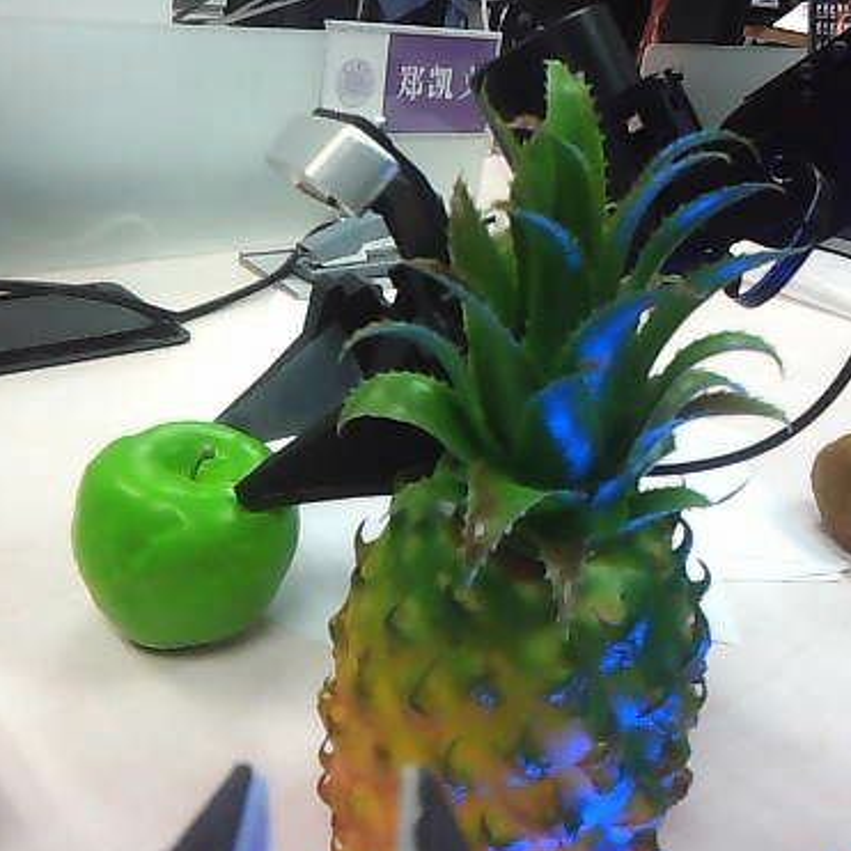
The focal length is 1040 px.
To get the apple over to the pineapple, would it have to go right or left in the image?
1. left
2. right
2.
Judging by depth from the camera, is the pineapple farther or closer than the apple?
1. closer
2. farther
1.
